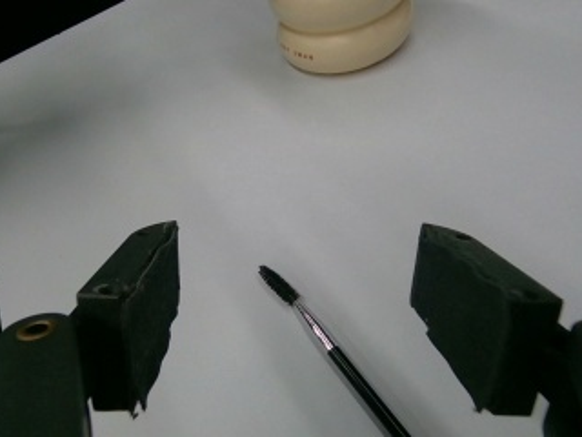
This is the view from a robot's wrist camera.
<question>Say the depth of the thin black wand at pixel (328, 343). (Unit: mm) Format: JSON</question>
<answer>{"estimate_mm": 177}</answer>
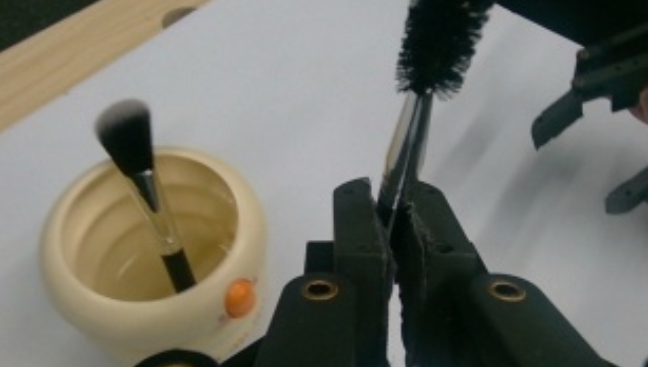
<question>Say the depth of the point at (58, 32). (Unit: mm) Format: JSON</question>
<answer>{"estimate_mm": 444}</answer>
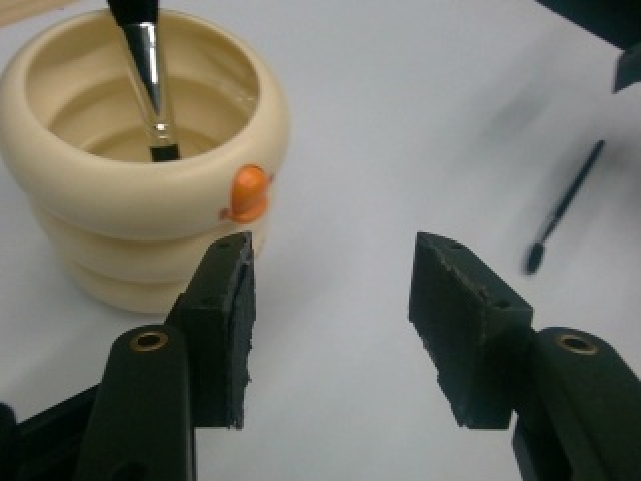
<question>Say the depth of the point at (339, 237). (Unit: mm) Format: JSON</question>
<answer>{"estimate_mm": 256}</answer>
